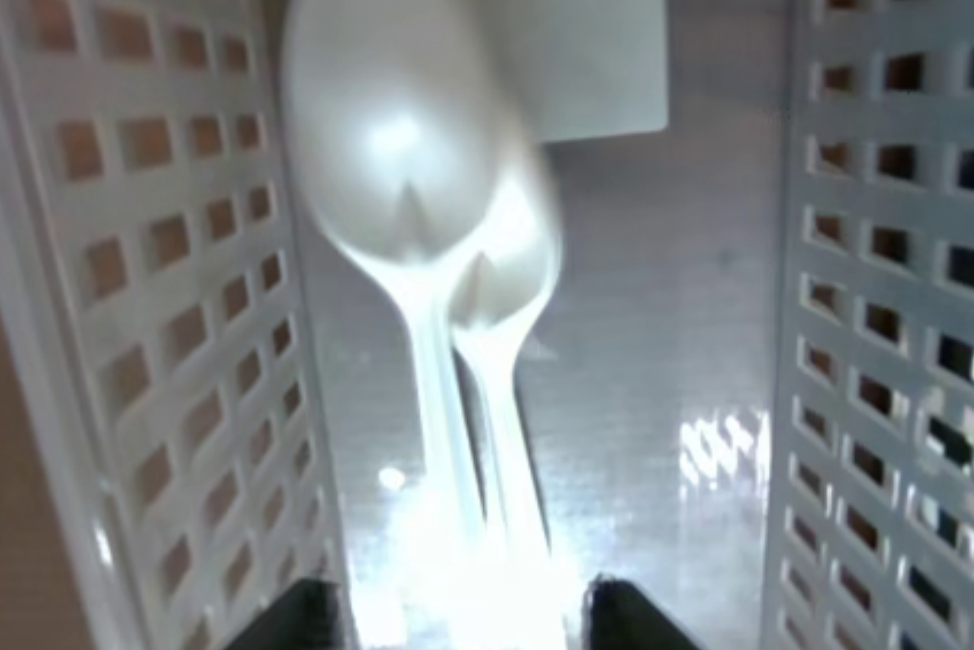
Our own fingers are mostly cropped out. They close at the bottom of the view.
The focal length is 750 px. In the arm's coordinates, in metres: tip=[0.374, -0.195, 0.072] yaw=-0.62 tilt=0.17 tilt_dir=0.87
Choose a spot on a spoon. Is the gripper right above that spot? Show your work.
Spoon: at (501, 297)
Going straight down, the gripper lands at: (446, 406)
Offset right in the picture ≈ 0.012 m
Offset up in the picture ≈ 0.027 m
Picture right, in the arm's axes = (cos(yaw), sin(yaw)) = (cos(-0.62), sin(-0.62)) = (0.814, -0.581)
Picture up, in the arm's axes = (-sin(yaw), cos(yaw)) = (0.581, 0.814)
Move = offset right × picture right + offset up × picture up = 0.012 × (0.814, -0.581) + 0.027 × (0.581, 0.814) = (0.025, 0.015) m
Target = tip + move = (0.374, -0.195) + (0.025, 0.015) = (0.399, -0.180) m
Distance to move = √(0.025² + 0.015²) = 0.029 m
Lined up (within 0.02 m)? 0.029 ≥ 0.02, so no
